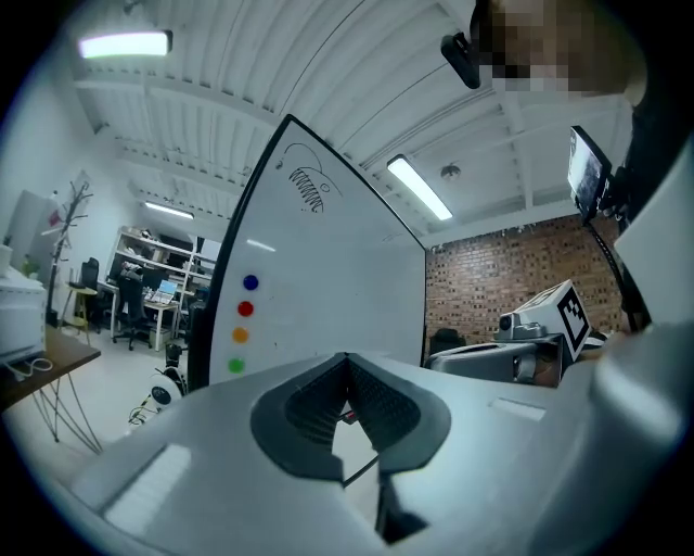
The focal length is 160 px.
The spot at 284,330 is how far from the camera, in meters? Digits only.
0.343

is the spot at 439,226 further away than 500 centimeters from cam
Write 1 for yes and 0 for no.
0

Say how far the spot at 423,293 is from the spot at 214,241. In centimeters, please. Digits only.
456.9

